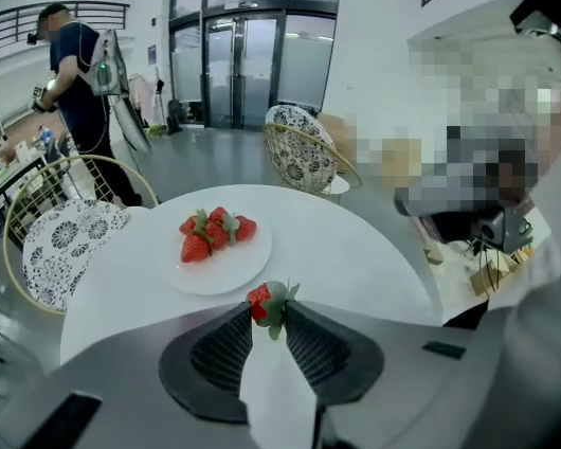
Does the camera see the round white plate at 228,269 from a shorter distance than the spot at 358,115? yep
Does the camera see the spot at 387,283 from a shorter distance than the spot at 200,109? yep
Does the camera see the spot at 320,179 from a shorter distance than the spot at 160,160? yep
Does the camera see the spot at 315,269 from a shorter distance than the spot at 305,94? yep
